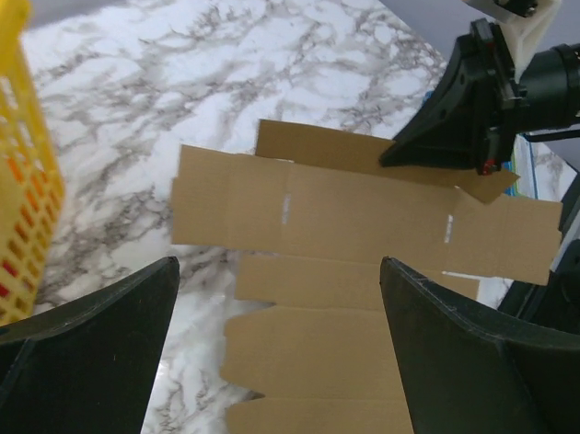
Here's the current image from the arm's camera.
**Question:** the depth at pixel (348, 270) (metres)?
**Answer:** 0.362 m

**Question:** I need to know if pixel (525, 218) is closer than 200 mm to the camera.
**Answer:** nope

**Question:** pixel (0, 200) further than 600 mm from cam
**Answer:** nope

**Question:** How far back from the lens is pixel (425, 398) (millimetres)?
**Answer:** 100 mm

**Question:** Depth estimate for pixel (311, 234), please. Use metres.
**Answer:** 0.354 m

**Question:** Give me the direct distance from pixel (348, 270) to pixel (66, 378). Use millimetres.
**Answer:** 305 mm

